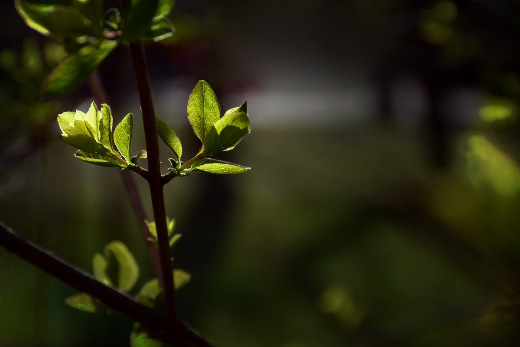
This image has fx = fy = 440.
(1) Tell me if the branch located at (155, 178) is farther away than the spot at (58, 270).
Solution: No
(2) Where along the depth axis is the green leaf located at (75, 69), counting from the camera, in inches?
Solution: 7
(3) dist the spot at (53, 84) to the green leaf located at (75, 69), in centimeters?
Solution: 1
